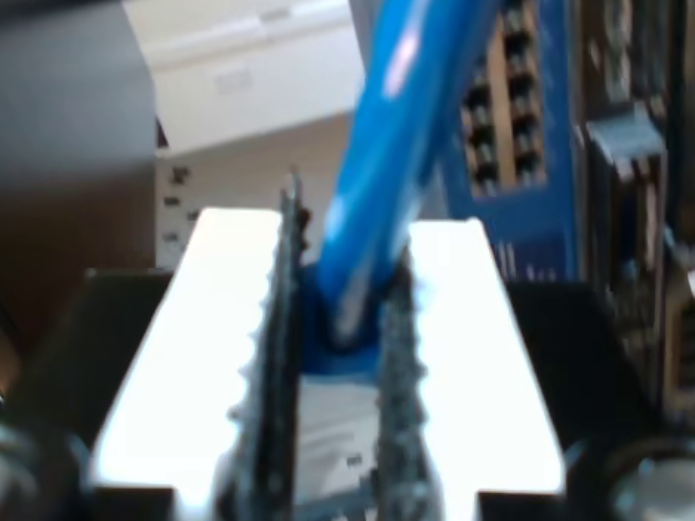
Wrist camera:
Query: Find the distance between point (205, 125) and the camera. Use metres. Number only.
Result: 2.49
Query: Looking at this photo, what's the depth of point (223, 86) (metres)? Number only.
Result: 2.45
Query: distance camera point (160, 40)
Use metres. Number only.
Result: 2.40
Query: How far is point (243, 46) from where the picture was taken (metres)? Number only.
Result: 2.41
